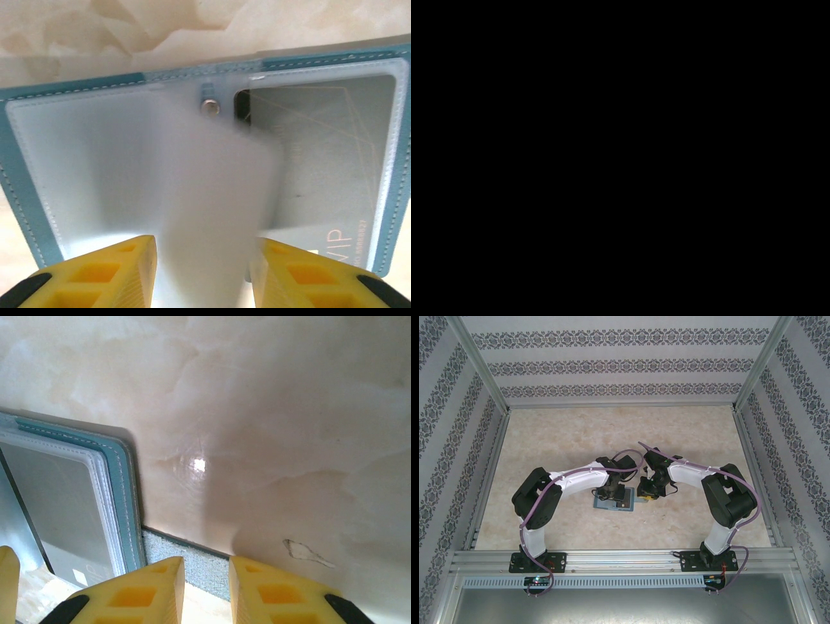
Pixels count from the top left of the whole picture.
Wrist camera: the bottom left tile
### What's the camera's distance to the grey speckled strip at 193,562? Use a full sentence.
The distance between the lens and the grey speckled strip at 193,562 is 104 millimeters.

### What distance separates the spot at pixel 272,447 from the camera? Use a full sentence.
From where the picture was taken, the spot at pixel 272,447 is about 69 millimeters away.

### camera to the spot at pixel 13,486 distance pls
Use a full sentence.
The distance from the camera to the spot at pixel 13,486 is 125 millimeters.

### Is the camera more than 200 millimeters away from the spot at pixel 147,544?
No

